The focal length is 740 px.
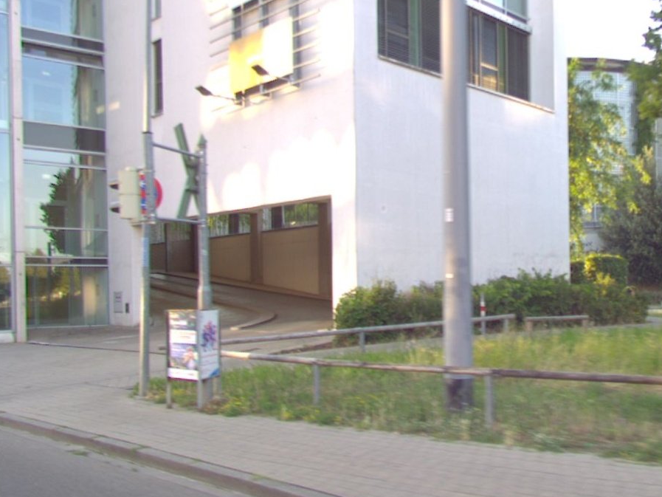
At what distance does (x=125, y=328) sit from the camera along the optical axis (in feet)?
91.6

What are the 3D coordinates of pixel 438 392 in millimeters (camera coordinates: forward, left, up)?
(8927, -1324, -1730)

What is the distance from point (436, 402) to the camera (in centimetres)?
873

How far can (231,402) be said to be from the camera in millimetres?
9768

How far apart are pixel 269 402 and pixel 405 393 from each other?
68.5 inches

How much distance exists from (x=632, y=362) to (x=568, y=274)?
15424 mm

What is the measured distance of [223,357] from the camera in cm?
1049

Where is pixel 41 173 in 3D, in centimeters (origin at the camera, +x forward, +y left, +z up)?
(3240, 1139, 283)

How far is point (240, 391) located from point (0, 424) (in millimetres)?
3000

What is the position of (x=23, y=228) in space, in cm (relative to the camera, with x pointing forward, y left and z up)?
(2498, 934, 55)

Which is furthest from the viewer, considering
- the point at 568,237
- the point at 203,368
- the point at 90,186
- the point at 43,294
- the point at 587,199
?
the point at 43,294

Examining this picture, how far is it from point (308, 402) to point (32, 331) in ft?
68.4

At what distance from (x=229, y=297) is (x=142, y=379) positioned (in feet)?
67.9

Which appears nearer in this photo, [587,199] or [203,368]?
[203,368]

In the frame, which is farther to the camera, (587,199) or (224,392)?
(587,199)

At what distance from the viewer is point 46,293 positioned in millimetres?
34231

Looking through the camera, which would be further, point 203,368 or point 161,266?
point 161,266

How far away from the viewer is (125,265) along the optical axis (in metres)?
28.0

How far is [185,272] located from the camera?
1674 inches

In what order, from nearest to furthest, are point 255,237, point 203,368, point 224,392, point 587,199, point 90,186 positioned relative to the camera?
point 203,368, point 224,392, point 587,199, point 90,186, point 255,237

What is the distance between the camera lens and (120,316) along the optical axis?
1112 inches

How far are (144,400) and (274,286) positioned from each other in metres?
26.3

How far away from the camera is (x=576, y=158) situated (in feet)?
91.8
